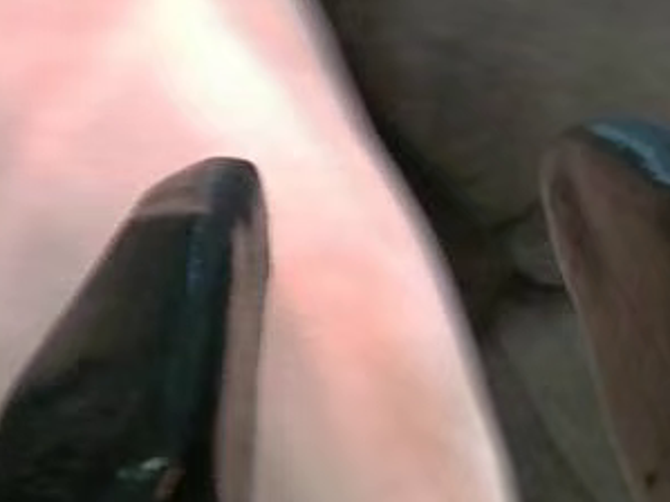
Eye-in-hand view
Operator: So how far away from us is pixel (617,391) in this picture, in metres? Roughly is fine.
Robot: around 0.09m
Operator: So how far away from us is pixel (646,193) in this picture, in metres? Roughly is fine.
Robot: around 0.08m
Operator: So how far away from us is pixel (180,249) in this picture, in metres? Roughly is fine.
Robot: around 0.07m
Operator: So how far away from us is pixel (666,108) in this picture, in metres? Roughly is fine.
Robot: around 0.33m
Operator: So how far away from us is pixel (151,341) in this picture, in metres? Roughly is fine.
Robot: around 0.06m
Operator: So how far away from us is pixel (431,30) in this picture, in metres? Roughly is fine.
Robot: around 0.33m
